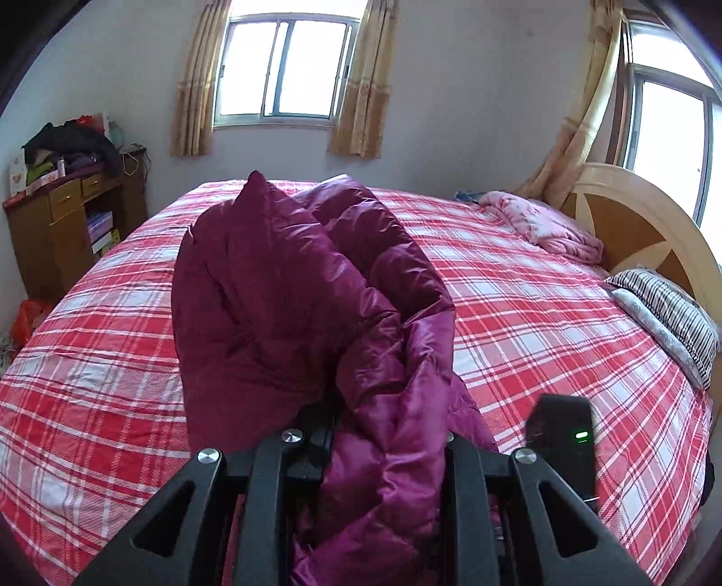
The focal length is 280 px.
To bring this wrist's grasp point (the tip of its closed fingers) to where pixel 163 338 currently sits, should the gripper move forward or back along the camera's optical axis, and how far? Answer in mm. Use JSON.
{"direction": "forward", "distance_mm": 145}

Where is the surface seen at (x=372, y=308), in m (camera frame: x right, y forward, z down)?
(0.004, 0.112, 0.000)

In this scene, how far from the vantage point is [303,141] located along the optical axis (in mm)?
1743

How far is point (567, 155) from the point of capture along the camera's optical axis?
1.026m

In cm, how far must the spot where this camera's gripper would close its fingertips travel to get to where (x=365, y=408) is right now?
4.3

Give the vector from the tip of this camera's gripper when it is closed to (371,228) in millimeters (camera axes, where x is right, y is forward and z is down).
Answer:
(4, 11, -76)

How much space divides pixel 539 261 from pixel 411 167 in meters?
1.572

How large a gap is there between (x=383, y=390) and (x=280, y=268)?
0.233 ft

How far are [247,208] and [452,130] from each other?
233.1 cm

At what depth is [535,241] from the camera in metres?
0.948

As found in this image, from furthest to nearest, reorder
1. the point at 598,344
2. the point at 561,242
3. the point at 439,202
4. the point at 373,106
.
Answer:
the point at 373,106 → the point at 439,202 → the point at 561,242 → the point at 598,344

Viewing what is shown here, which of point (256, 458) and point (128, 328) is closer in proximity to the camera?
point (256, 458)

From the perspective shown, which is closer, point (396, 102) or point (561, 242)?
point (561, 242)

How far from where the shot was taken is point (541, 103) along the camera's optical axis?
1.205 m

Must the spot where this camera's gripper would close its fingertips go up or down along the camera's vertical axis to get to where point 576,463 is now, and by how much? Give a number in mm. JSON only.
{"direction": "down", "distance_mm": 52}

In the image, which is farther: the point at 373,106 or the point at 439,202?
the point at 373,106

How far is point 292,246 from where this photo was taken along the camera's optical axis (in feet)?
0.396

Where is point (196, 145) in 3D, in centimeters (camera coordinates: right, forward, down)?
(-118.1, 143.1, -114.5)

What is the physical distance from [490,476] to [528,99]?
7.603 feet

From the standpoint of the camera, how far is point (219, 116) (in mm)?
1492

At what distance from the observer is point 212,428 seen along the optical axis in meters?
0.103

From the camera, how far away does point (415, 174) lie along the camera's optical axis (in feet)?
6.679

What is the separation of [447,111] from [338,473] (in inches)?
94.94

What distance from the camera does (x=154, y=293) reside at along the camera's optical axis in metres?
0.346

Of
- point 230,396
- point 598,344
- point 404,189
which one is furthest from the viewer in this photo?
point 404,189

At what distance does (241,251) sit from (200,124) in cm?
206.9

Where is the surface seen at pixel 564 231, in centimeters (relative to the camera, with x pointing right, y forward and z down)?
(85.6, 91.7, -32.5)
